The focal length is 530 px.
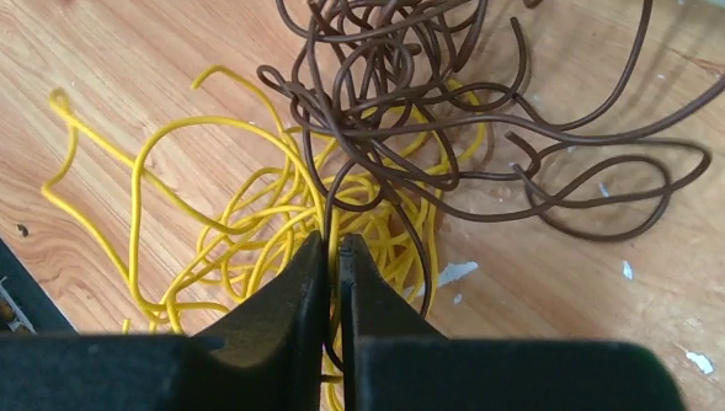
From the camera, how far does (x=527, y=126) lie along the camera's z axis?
141 mm

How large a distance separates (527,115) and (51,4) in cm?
22.2

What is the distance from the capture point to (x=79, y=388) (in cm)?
3.2

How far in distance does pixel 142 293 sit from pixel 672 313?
180mm

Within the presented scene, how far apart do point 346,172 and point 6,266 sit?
220mm

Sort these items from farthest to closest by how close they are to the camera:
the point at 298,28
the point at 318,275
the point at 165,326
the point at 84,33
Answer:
the point at 84,33 > the point at 165,326 > the point at 298,28 > the point at 318,275

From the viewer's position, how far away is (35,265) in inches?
9.28

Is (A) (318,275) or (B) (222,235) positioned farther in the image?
(B) (222,235)

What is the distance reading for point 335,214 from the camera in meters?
0.146

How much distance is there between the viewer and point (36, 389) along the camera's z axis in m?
0.032

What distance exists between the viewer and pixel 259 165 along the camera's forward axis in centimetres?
18.6

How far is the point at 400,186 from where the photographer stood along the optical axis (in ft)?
0.508

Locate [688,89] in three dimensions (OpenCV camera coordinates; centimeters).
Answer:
(8.2, -2.9, 13.1)

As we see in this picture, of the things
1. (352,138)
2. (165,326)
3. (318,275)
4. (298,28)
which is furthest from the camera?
(165,326)

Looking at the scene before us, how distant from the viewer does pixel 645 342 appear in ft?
0.441

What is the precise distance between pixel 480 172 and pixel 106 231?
15.6cm

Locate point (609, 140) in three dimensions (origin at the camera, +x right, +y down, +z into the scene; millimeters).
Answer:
(63, -17, 135)

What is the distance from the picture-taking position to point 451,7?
0.472 ft

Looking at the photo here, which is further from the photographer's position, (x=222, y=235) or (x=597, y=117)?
(x=222, y=235)

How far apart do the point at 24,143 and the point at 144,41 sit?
8.5 cm

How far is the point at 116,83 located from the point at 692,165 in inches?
8.20

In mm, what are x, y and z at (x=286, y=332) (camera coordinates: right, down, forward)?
(-12, 19, 81)

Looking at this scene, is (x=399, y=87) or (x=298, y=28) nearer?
(x=399, y=87)
